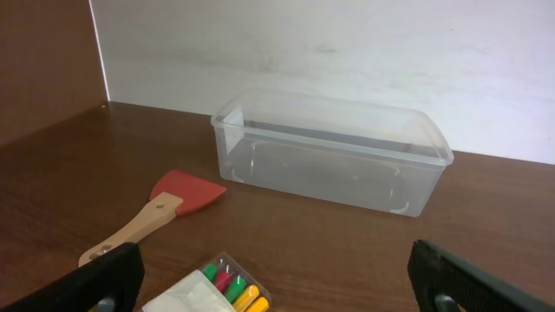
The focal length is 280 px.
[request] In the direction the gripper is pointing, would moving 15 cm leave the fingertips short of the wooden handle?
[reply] Yes
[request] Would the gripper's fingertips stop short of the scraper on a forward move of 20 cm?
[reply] Yes
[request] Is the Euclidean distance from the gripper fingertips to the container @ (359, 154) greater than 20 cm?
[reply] Yes
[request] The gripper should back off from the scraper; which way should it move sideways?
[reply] Right
